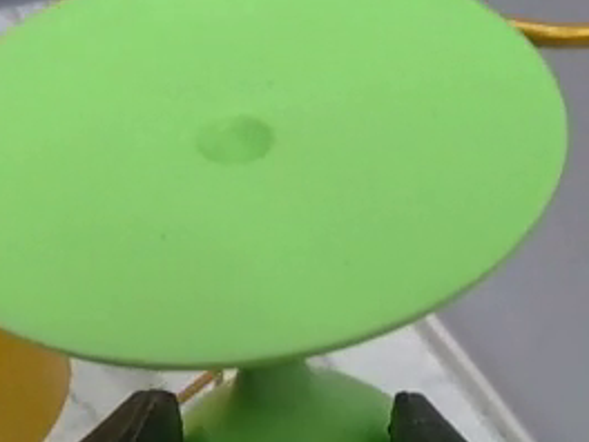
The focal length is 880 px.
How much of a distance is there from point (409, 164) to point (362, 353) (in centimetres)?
40.7

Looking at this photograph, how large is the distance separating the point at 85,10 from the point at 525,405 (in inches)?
15.92

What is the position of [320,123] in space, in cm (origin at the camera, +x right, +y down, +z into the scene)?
(0.3, -1.2, 10.9)

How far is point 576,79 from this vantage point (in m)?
0.38

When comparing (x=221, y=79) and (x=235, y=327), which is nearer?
(x=235, y=327)

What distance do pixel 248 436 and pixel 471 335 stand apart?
38.8cm

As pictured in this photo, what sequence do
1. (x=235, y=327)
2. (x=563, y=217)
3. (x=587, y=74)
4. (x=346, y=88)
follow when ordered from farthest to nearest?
1. (x=563, y=217)
2. (x=587, y=74)
3. (x=346, y=88)
4. (x=235, y=327)

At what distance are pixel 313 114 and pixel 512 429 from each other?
0.40m

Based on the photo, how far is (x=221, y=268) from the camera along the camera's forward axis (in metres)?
0.10

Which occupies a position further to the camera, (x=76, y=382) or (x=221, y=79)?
(x=76, y=382)

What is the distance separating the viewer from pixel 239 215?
0.328ft

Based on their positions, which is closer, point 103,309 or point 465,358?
point 103,309

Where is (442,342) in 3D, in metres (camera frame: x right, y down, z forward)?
(0.088, 0.072, 0.512)

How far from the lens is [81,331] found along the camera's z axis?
0.09 meters

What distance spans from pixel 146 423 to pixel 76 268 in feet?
0.12

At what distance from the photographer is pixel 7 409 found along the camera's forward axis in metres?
0.23

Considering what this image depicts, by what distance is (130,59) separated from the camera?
11.9 cm

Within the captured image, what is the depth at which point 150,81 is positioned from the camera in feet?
0.38

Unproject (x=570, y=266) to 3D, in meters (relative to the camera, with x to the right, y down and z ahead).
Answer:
(0.131, 0.022, 0.413)

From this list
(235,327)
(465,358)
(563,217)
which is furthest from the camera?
(465,358)

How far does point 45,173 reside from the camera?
0.11 m

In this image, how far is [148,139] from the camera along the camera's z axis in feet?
0.36

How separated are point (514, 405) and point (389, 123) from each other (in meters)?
0.41
